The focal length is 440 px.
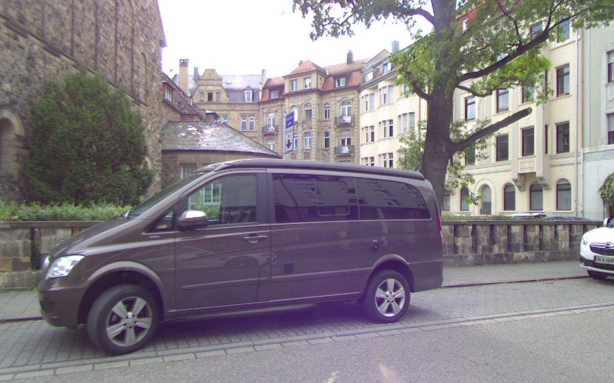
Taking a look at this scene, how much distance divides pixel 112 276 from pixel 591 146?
30.2m

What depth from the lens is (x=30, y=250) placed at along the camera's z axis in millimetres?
7728

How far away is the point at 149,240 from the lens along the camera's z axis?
4.50 m

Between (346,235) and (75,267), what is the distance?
2.93 metres

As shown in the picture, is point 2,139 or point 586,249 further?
point 2,139

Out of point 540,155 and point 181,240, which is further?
point 540,155

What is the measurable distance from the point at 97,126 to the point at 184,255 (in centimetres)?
1095

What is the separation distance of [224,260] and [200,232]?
0.39 m

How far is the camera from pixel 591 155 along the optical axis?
27385mm

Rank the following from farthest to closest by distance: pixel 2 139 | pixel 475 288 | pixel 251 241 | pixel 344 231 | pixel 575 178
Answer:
pixel 575 178 > pixel 2 139 > pixel 475 288 > pixel 344 231 > pixel 251 241

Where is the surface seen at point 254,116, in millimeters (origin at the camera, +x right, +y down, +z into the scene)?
(-7420, -10106, 63163)

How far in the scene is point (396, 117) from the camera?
46.1 m

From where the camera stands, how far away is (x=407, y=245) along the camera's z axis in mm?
5820

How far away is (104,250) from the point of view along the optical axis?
4286 mm

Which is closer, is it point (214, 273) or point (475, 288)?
point (214, 273)

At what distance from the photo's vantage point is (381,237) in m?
5.67

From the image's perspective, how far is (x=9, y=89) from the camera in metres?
13.2

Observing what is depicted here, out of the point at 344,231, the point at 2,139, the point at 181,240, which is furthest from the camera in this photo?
the point at 2,139

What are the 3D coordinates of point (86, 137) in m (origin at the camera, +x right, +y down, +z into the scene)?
(-6.55, -1.54, 13.32)

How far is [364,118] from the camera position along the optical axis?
169ft

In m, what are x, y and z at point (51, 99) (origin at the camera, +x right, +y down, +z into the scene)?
(-7.46, -2.57, 13.12)

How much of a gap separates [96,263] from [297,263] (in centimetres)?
210

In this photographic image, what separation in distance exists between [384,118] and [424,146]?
3242 centimetres
